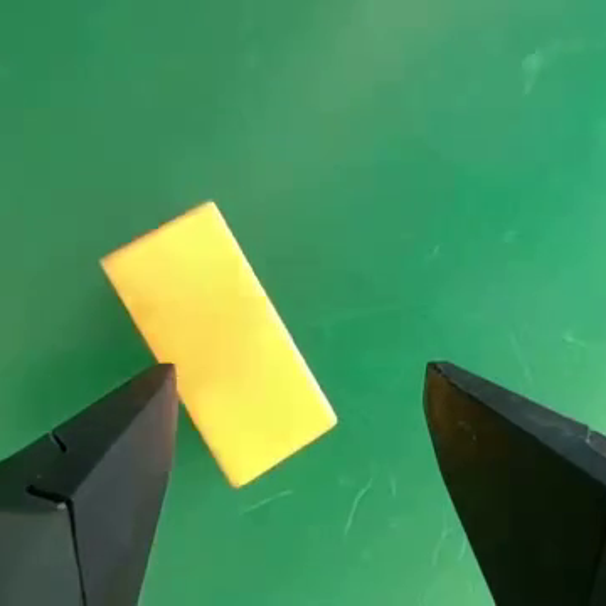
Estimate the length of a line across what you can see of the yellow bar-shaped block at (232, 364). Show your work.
Actual size ~ 5.7 cm
Edges: (154, 229), (287, 458)
Size in the image = sqrt((287 - 154)**2 + (458 - 229)**2) = 265 px
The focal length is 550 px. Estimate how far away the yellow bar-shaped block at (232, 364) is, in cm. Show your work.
Depth = focal length * actual size / size in the image = 550 * 5.7 / 265 = 11.8 cm
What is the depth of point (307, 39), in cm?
15.7
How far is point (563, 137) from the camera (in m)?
0.171
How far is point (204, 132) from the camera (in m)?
0.151
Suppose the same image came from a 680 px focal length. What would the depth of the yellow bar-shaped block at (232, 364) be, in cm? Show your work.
Depth = focal length * actual size / size in the image = 680 * 5.7 / 265 = 14.6 cm
